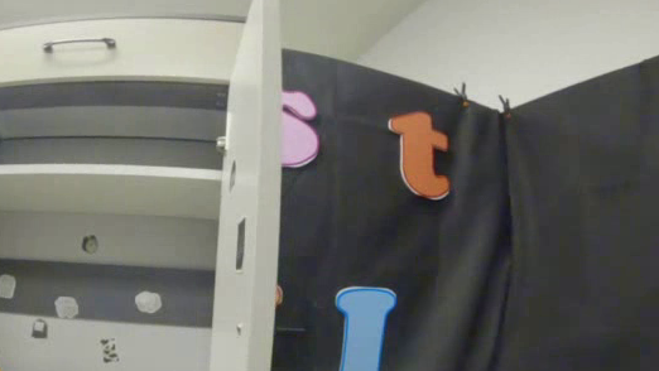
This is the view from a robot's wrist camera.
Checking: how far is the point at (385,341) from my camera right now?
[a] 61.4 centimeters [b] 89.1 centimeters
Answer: b
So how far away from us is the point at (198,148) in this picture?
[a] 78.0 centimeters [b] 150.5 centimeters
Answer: a
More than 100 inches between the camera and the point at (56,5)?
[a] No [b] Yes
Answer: a
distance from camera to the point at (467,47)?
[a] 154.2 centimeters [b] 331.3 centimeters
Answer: a
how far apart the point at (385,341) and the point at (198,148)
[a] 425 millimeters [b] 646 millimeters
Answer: b
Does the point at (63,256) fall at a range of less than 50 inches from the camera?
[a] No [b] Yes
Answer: b
